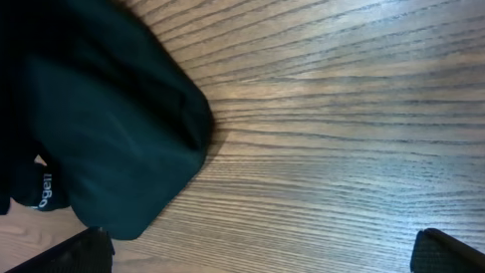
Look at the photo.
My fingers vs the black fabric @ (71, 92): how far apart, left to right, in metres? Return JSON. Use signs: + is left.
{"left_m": 0.14}
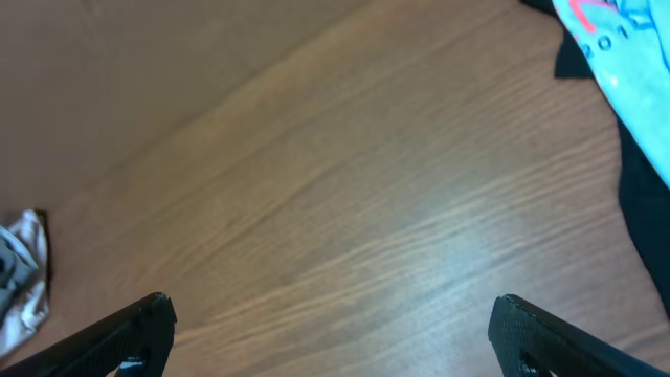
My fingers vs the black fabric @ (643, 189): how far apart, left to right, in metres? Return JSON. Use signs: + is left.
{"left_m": -0.27}
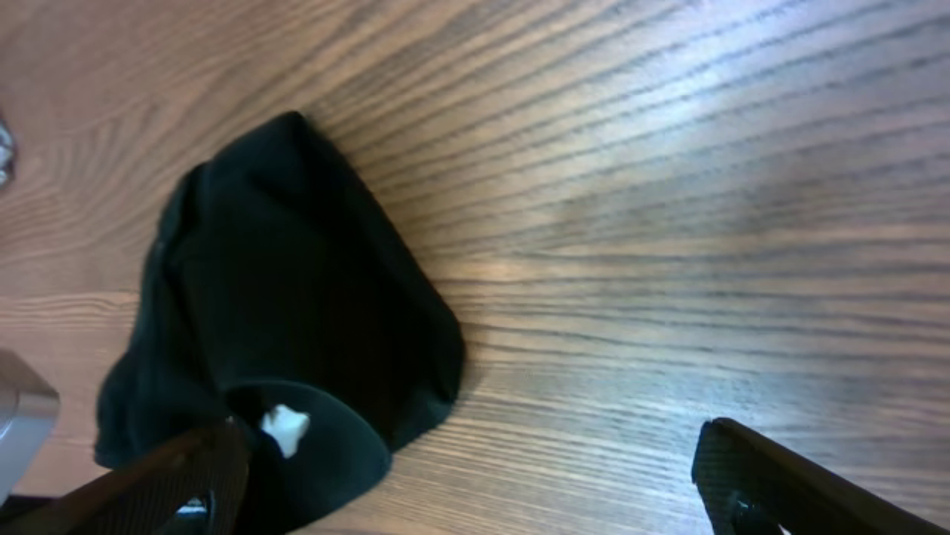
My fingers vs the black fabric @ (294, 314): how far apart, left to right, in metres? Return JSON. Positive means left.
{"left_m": 0.07}
